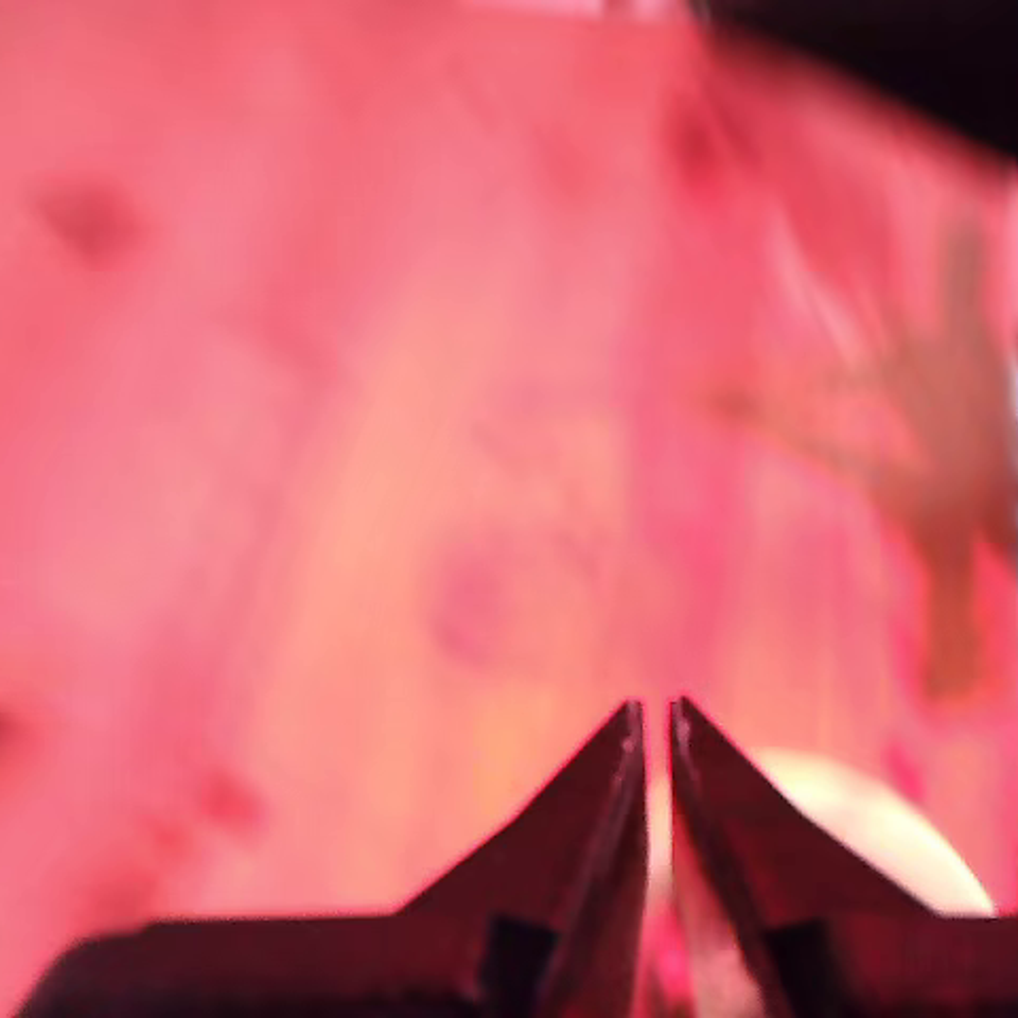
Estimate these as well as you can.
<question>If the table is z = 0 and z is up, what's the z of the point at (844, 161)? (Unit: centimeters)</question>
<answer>0.0 centimeters.</answer>
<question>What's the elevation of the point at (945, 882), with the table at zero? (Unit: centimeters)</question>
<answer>7.8 centimeters.</answer>
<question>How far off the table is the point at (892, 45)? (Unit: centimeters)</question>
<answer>12.7 centimeters.</answer>
